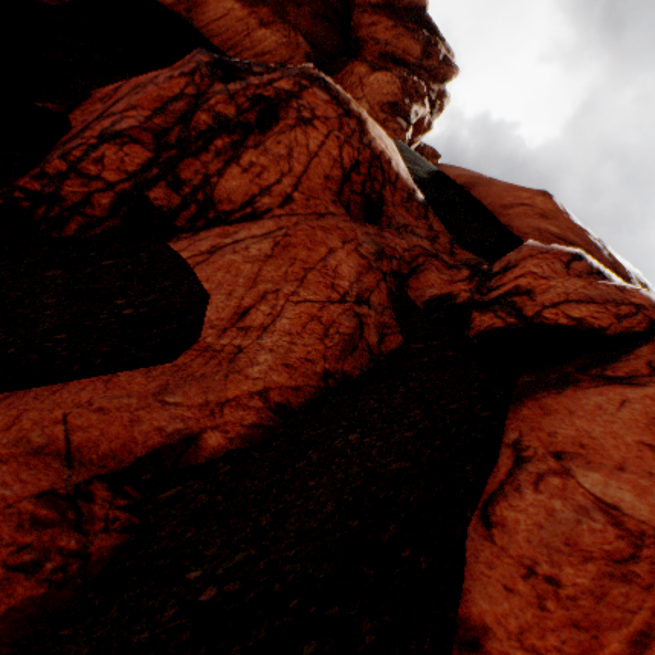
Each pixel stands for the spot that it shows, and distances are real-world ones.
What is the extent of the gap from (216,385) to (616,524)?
11.5ft

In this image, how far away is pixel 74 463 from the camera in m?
4.01

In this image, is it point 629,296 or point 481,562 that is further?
point 629,296

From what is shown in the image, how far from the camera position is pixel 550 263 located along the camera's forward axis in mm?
5906

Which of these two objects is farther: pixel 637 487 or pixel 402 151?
pixel 402 151

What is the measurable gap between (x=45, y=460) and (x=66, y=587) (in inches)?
38.7

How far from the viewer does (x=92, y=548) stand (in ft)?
11.8

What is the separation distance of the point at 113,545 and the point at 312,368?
2.16m

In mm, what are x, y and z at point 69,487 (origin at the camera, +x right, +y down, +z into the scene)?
(-1939, 1220, 3802)

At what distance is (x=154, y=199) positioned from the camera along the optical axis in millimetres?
6489

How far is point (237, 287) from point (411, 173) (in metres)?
5.51

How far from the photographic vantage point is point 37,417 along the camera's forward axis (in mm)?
4098

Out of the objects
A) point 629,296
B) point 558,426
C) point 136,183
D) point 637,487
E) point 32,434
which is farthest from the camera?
point 136,183

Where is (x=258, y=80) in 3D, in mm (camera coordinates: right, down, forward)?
(-978, -3628, 7459)

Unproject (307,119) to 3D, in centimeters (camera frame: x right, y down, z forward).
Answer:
(-25, -293, 711)

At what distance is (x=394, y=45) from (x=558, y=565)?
71.4ft

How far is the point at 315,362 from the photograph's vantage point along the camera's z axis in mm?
4767

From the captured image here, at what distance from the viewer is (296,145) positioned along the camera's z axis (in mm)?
6968

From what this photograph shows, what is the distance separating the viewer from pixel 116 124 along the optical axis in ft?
22.6

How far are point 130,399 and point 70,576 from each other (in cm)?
141

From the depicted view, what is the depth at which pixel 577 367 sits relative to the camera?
512 cm

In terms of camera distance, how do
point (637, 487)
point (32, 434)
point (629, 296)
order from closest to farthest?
point (637, 487) → point (32, 434) → point (629, 296)

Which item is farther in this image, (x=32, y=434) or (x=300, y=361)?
(x=300, y=361)
